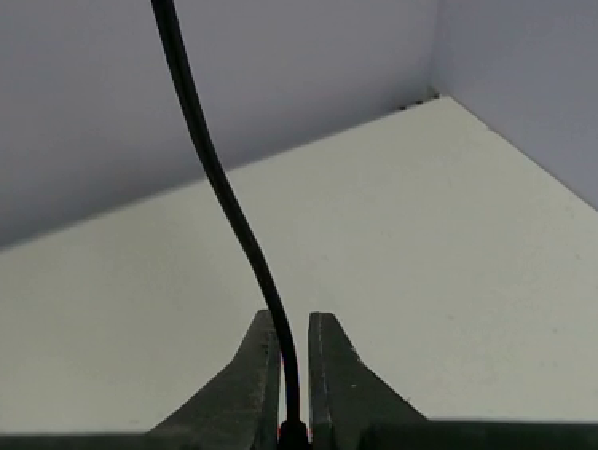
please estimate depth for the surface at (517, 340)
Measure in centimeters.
58.5 centimeters
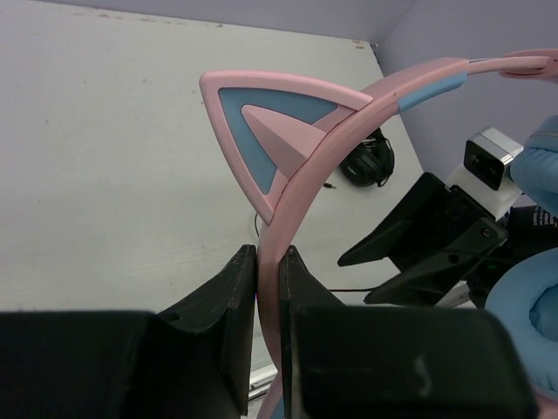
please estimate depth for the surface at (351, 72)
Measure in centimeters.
88.9 centimeters
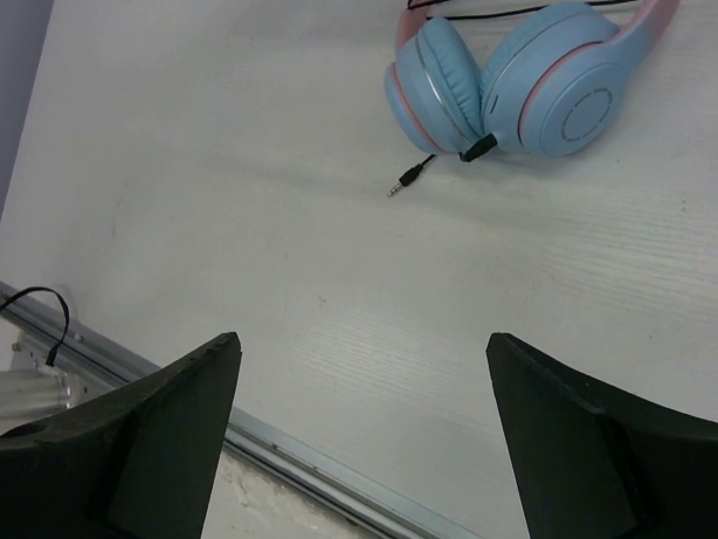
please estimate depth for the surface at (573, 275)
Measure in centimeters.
28.5 centimeters
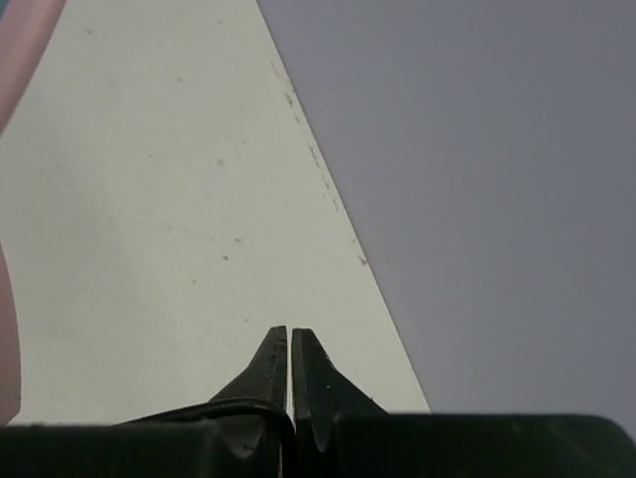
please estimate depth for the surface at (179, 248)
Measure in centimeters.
50.2 centimeters
